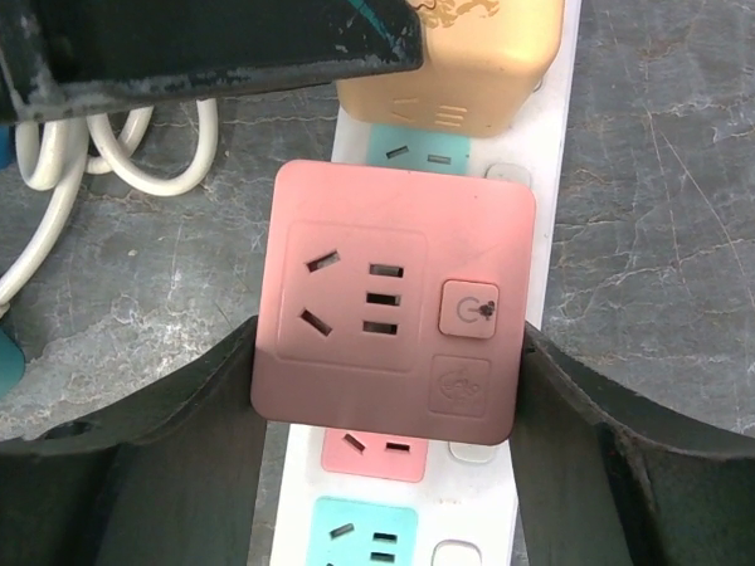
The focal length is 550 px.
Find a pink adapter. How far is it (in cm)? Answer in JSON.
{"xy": [398, 267], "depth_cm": 12.1}
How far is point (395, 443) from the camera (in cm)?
17.8
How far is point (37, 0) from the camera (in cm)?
7.5
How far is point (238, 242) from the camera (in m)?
0.211
